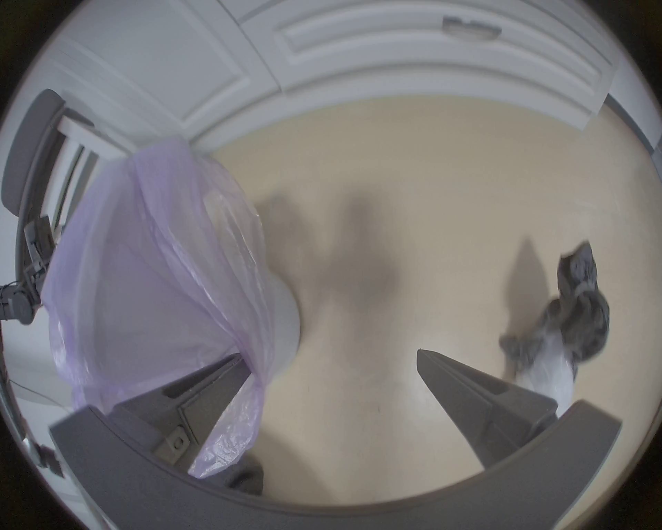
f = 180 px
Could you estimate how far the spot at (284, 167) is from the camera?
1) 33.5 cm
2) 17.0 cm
1
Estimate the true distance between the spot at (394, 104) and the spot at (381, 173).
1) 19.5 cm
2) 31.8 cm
1
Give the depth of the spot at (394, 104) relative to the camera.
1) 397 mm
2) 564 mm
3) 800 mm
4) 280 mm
4
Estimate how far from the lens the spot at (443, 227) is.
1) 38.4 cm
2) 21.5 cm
2
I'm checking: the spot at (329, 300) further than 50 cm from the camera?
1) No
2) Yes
1
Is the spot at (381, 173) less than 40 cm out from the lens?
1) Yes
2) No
1
